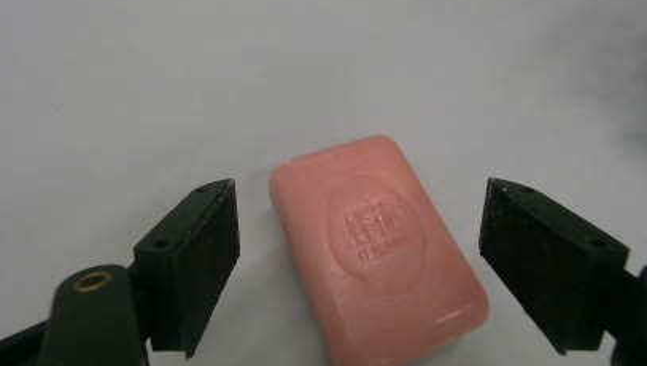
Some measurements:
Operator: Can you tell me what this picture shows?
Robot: A pink bar of soap with an oval stamp lies on a pale surface between two black gripper fingers.
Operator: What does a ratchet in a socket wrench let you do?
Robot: It lets you keep turning a fastener in one direction without lifting the wrench off after each swing.
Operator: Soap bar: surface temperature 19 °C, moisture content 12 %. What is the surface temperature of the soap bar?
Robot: The soap bar's surface temperature is 19 °C.
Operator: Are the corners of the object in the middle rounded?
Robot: Yes, its corners are rounded.
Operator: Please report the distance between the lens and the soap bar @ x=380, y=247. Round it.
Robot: about 11 centimeters
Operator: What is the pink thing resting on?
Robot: The pink bar is resting on a plain, pale surface.
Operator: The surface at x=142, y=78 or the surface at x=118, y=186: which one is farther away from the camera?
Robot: the surface at x=142, y=78
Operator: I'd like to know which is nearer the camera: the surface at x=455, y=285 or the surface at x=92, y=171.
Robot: the surface at x=455, y=285
